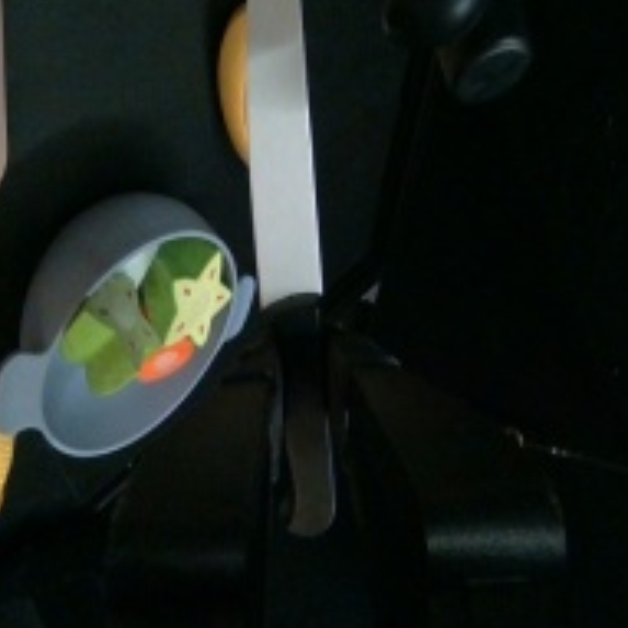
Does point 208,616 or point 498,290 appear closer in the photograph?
point 208,616

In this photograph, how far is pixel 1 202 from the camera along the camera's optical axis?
9.03 inches

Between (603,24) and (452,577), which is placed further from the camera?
(603,24)

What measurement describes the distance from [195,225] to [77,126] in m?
0.067

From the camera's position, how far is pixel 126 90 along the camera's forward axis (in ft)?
0.817

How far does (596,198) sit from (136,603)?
407 mm

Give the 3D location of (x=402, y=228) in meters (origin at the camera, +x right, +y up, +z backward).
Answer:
(0.092, 0.067, -0.545)

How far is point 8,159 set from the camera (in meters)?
0.222

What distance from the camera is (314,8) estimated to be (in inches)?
12.64

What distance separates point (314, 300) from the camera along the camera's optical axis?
0.121 m

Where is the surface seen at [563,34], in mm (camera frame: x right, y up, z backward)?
(175, 147, -367)

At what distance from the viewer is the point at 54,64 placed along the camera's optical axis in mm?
217

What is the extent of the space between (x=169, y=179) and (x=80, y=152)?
0.060 meters

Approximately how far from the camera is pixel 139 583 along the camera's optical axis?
7.0 cm

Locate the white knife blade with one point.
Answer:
(277, 120)

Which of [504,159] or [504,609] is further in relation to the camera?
[504,159]

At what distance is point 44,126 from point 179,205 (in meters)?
0.070

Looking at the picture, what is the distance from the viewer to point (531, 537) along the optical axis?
0.245ft
